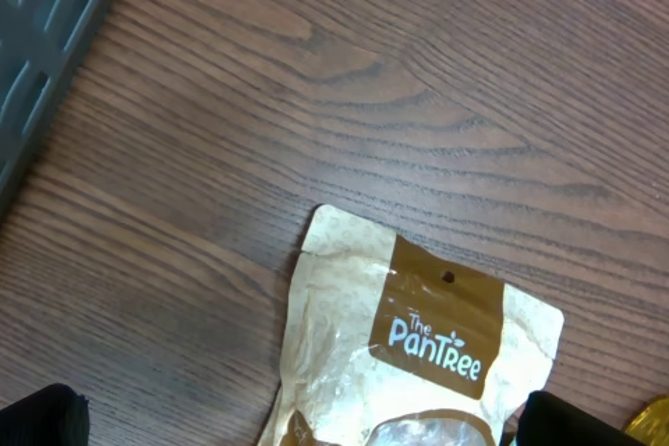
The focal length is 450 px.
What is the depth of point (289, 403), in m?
0.219
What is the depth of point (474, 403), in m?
0.223
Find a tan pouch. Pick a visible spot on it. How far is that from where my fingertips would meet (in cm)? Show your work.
Where the fingertips would meet: pixel (292, 412), depth ≈ 9.5 cm
Tan pouch: pixel (421, 343), depth ≈ 21.6 cm
Ahead = object depth - fingertip depth = 21.6 - 9.5 = 12.1 cm
Right of the fingertips ≈ 6.1 cm
Down from the fingertips ≈ 1.0 cm
Total distance = √(ahead² + right² + down²) = √(12.1² + 6.1² + 1.0²) = 13.6 cm
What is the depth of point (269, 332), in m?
0.239
